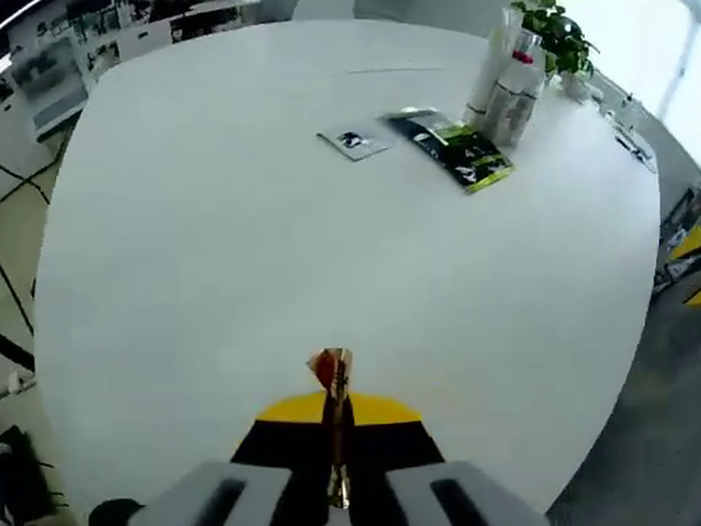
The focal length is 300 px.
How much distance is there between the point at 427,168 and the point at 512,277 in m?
0.138

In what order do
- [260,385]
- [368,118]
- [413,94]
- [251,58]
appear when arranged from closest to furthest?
[260,385]
[368,118]
[413,94]
[251,58]

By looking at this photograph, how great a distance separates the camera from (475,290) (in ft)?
0.680

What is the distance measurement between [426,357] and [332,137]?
0.766 ft

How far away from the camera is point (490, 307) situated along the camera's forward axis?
20.1 cm

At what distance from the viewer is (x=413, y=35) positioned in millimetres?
735

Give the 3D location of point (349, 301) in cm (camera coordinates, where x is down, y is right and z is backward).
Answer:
(2.5, -0.1, -19.1)

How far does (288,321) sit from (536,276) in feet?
0.683

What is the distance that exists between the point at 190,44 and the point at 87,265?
2.494 ft

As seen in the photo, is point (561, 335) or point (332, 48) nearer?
point (561, 335)

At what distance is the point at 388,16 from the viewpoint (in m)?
2.347

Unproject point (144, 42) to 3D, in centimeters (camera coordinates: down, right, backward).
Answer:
(-148.7, -136.1, -118.4)

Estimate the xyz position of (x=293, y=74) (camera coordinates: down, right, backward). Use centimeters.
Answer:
(-30.3, -8.9, -40.0)

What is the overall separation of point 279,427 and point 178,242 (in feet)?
0.584

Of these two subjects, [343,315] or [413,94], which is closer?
[343,315]

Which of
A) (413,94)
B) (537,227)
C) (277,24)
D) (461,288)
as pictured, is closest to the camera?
(461,288)

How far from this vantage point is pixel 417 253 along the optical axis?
0.720ft

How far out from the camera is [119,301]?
16.5cm

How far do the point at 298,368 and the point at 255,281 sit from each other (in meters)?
0.066

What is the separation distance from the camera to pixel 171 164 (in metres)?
0.251

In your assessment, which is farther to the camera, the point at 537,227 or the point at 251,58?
the point at 251,58

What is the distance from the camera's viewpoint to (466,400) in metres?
0.161

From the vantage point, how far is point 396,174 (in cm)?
27.0
